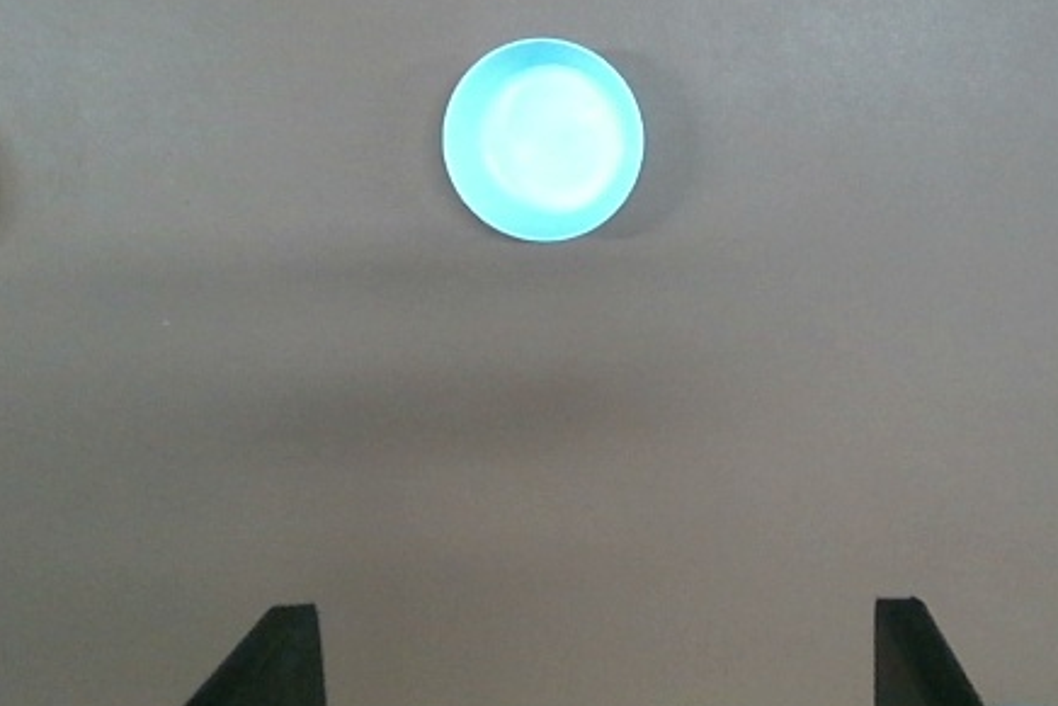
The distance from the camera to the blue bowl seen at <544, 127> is 23.4 in.
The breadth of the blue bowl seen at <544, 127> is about 4.8 in.
